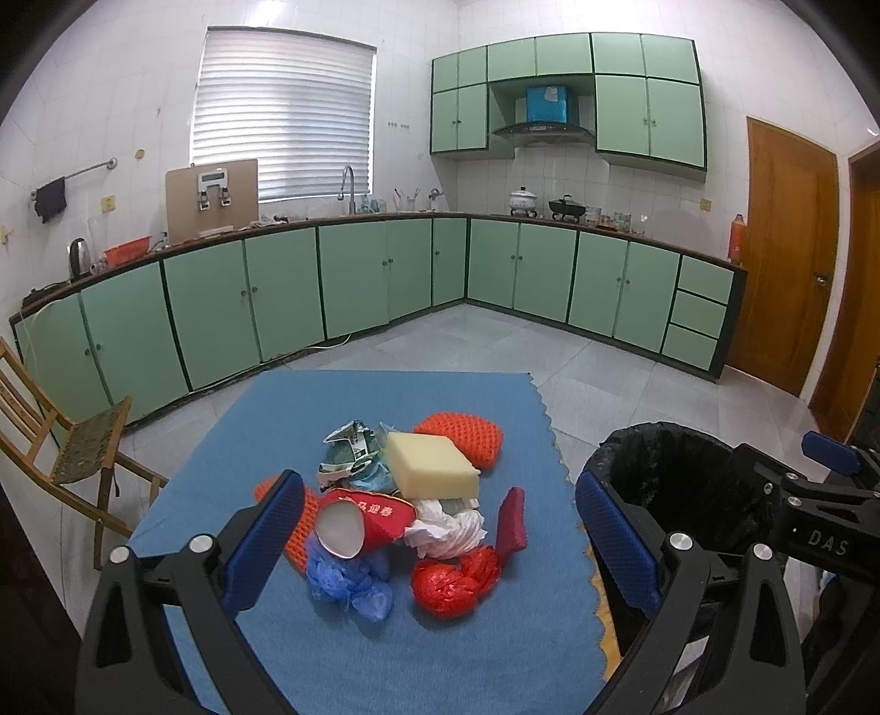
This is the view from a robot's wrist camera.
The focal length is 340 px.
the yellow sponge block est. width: 3 inches
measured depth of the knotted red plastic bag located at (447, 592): 9 inches
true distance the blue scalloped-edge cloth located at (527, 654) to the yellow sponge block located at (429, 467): 8 inches
